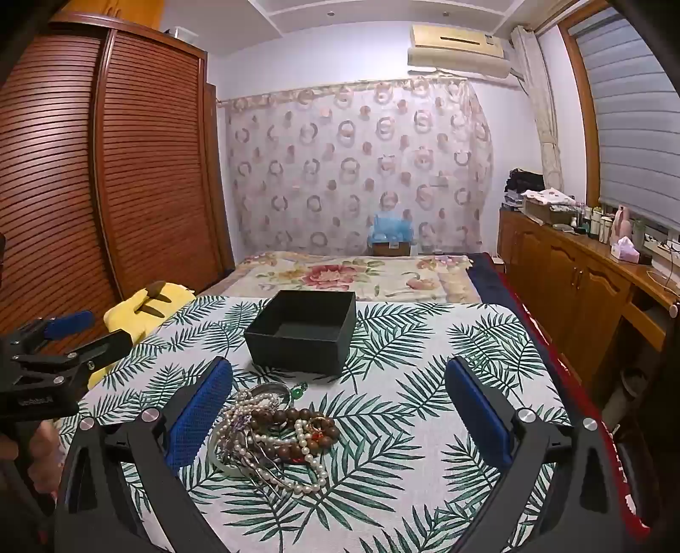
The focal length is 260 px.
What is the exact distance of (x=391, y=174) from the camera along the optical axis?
6.505 feet

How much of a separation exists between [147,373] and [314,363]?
0.284m

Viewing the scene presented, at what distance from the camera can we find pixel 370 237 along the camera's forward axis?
2.200 meters

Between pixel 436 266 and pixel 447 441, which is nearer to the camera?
pixel 447 441

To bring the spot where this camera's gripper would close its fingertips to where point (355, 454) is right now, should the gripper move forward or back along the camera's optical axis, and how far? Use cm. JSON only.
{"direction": "forward", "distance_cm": 8.7}

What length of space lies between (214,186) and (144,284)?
0.711m

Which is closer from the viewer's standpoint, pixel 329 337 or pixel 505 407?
pixel 505 407

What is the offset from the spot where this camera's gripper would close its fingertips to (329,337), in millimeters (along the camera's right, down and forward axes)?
(-15, 39, 264)

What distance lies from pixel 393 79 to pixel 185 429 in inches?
94.06

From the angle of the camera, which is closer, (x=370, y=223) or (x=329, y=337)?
(x=329, y=337)

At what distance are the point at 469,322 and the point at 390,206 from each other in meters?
1.878

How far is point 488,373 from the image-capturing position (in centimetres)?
28.5

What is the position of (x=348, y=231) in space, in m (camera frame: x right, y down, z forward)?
(0.086, -0.482, 2.234)

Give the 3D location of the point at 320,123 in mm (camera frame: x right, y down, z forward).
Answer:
(-150, -1363, 1873)

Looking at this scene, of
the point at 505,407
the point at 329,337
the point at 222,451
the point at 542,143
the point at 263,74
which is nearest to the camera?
the point at 505,407

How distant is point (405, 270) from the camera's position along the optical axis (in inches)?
52.97

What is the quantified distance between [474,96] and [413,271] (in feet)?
5.520

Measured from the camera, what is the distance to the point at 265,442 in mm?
213

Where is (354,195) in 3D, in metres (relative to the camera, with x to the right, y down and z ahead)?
(0.133, -0.773, 2.101)

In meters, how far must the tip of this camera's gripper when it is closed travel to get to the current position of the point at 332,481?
0.152

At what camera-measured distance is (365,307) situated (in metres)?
0.463

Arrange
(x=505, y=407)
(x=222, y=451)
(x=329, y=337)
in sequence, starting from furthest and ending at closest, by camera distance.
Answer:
(x=329, y=337), (x=222, y=451), (x=505, y=407)

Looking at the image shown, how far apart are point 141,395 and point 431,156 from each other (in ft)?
7.345

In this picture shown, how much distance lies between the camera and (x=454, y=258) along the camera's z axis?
1.424m

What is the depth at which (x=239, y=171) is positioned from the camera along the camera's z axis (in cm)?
213.0

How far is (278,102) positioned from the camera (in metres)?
1.825

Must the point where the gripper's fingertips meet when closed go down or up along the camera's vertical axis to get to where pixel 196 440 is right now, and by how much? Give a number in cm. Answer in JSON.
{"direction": "down", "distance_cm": 1.7}
